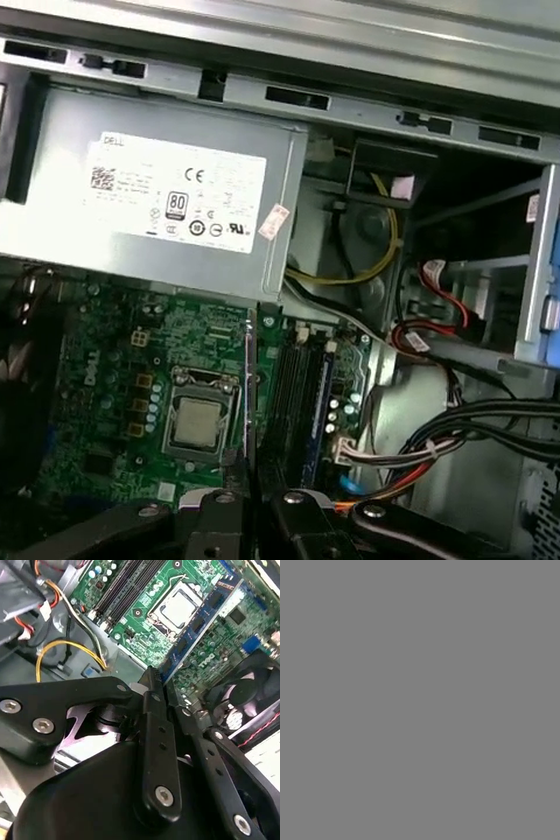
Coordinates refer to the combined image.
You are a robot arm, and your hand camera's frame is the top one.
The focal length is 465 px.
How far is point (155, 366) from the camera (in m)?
0.342
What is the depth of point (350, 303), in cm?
35.3
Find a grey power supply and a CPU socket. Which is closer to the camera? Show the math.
Grey power supply: at (131, 193), depth ≈ 20.2 cm
CPU socket: at (197, 424), depth ≈ 33.6 cm
Comparison: 20.2 < 33.6
Answer: grey power supply
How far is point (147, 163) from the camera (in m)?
0.202
